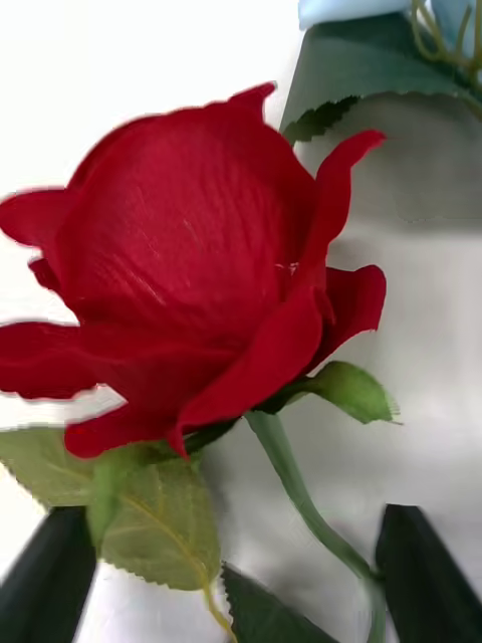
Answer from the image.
In the real scene, pixel (217, 19) and pixel (175, 586) are separated by 0.200 m, point to point.
Seen from the camera, pixel (273, 479) lies at a depth of 0.122 m.
Straight-line distance, pixel (392, 63) to pixel (409, 147): 0.032 m.
Looking through the camera, pixel (409, 147) is about 0.135 m away.
Pixel (217, 19) lies at roughly 0.149 m from the camera.
Comparing how far pixel (381, 223) and pixel (392, 63) are from the camera, the nearer is pixel (392, 63).
Pixel (175, 586) is at a depth of 0.120 m.
